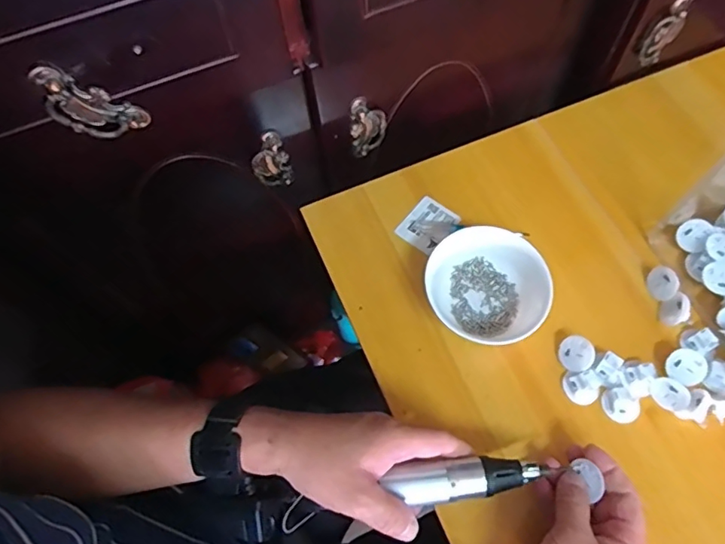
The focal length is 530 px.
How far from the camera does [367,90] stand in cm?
54.6

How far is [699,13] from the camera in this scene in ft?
1.92

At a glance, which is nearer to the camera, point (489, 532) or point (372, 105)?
point (489, 532)

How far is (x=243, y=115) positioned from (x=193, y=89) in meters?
0.07

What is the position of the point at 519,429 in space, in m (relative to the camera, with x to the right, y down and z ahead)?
(0.142, 0.142, 0.476)

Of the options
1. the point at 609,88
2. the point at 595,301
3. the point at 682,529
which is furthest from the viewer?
the point at 609,88

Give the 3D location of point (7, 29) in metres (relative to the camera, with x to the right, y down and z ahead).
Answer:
(-0.222, -0.151, 0.341)

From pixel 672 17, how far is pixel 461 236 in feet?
1.13

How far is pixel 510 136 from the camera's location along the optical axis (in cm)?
60.5

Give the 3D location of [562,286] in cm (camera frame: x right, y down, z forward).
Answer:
(20.0, 1.5, 52.7)

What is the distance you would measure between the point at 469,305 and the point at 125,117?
0.34 m

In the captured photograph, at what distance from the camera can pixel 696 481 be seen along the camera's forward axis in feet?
1.47

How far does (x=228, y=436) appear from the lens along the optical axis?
367 mm

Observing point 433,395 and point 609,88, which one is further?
point 609,88

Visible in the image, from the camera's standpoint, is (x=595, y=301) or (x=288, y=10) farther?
(x=595, y=301)

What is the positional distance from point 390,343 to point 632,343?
228 mm

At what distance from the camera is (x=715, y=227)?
51.4 cm

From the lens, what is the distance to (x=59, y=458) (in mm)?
357

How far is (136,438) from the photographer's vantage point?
0.37m

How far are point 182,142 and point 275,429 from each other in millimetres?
275

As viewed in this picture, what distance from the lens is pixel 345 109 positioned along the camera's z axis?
0.56 metres

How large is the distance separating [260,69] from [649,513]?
50.4cm

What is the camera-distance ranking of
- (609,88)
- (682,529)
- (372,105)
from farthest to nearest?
(609,88), (372,105), (682,529)
